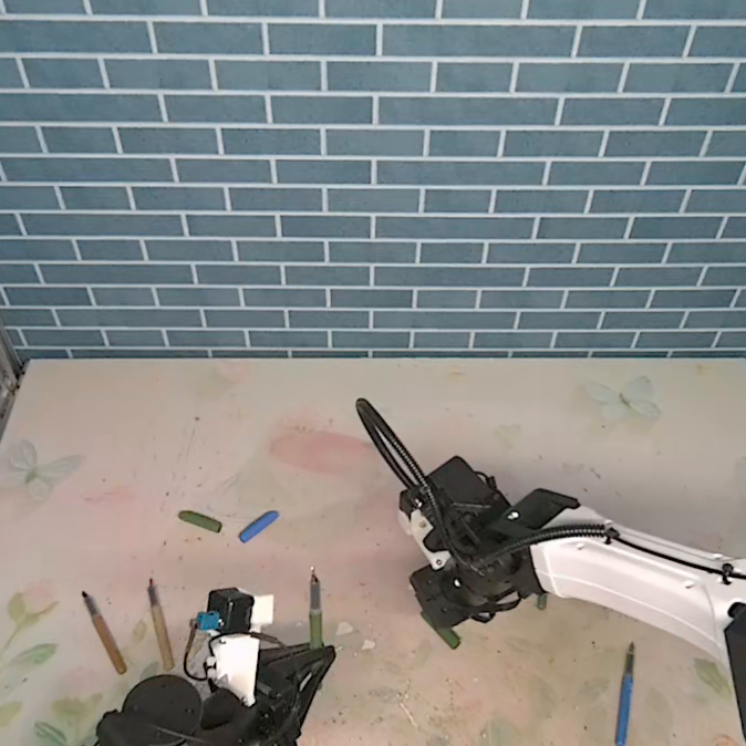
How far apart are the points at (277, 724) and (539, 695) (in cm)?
37.3
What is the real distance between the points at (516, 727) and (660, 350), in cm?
64.9
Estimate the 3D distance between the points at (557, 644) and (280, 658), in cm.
37.7
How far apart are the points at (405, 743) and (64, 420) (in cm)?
67.4
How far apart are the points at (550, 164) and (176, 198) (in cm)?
47.5
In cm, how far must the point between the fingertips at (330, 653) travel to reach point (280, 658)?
5.4
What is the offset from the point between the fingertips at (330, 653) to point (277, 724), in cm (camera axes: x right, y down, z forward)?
-3.9, 3.1, -9.9
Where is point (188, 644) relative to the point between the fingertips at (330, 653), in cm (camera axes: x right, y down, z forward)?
-10.8, -3.6, -11.0
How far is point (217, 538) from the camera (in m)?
1.045
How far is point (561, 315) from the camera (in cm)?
119.5
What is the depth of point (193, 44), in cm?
89.7
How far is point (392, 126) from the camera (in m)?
0.972
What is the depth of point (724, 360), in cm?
126.5
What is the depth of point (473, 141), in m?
0.985
